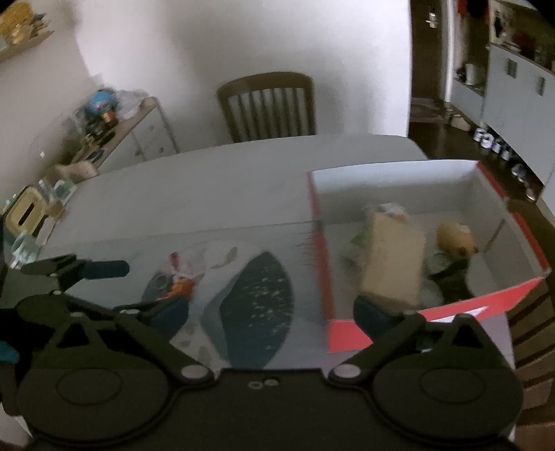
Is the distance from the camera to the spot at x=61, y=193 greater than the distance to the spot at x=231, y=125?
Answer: No
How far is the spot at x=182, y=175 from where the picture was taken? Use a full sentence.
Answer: As far as I can tell, the spot at x=182, y=175 is 0.599 metres from the camera.
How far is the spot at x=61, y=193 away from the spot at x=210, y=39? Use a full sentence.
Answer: The real-world distance between the spot at x=61, y=193 and the spot at x=210, y=39 is approximately 0.909 metres.
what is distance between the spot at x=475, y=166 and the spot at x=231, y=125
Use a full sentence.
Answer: A string stretched from the spot at x=475, y=166 to the spot at x=231, y=125 would measure 1.144 metres.
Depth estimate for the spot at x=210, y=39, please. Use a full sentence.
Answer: In camera coordinates, the spot at x=210, y=39 has a depth of 0.904 metres.
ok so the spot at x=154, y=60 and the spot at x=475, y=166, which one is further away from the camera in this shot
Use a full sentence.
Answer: Of the spot at x=154, y=60 and the spot at x=475, y=166, the one with the larger depth is the spot at x=154, y=60.
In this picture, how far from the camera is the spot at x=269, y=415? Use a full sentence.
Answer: Seen from the camera, the spot at x=269, y=415 lies at a depth of 0.043 metres.
